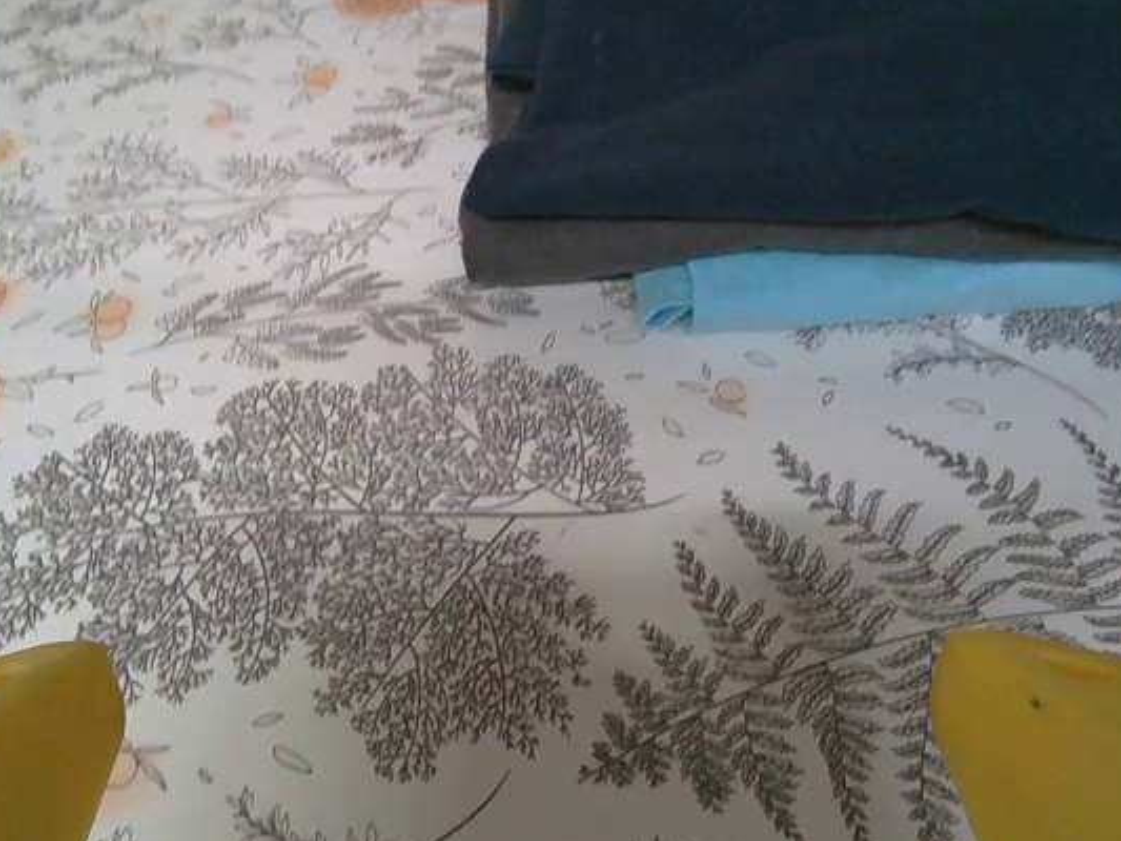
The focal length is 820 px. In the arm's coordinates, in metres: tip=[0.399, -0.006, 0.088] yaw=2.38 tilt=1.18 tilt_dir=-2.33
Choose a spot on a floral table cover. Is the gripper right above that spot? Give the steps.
Floral table cover: at (457, 575)
Spot straight below the gripper: (539, 833)
Offset right in the image ≈ -0.016 m
Offset up in the image ≈ 0.051 m
Image right, in the arm's axes = (cos(yaw), sin(yaw)) = (cos(2.38), sin(2.38)) = (-0.724, 0.690)
Image up, in the arm's axes = (-sin(yaw), cos(yaw)) = (-0.690, -0.724)
Move = offset right × image right + offset up × image up = -0.016 × (-0.724, 0.690) + 0.051 × (-0.690, -0.724) = (-0.024, -0.048) m
Goal = tip + move = (0.399, -0.006) + (-0.024, -0.048) = (0.375, -0.054) m
Length of the move = √((-0.024)² + (-0.048)²) = 0.054 m
Lined up (within 0.02 m)? 0.054 ≥ 0.02, so no
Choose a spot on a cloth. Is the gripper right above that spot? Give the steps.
Cloth: at (760, 289)
Spot straight below the gripper: (539, 833)
Offset right in the image ≈ 0.062 m
Offset up in the image ≈ 0.121 m
Image right, in the arm's axes = (cos(yaw), sin(yaw)) = (cos(2.38), sin(2.38)) = (-0.724, 0.690)
Image up, in the arm's axes = (-sin(yaw), cos(yaw)) = (-0.690, -0.724)
Move = offset right × image right + offset up × image up = 0.062 × (-0.724, 0.690) + 0.121 × (-0.690, -0.724) = (-0.128, -0.045) m
Goal = tip + move = (0.399, -0.006) + (-0.128, -0.045) = (0.271, -0.051) m
Length of the move = √((-0.128)² + (-0.045)²) = 0.136 m
Lined up (within 0.02 m)? 0.136 ≥ 0.02, so no
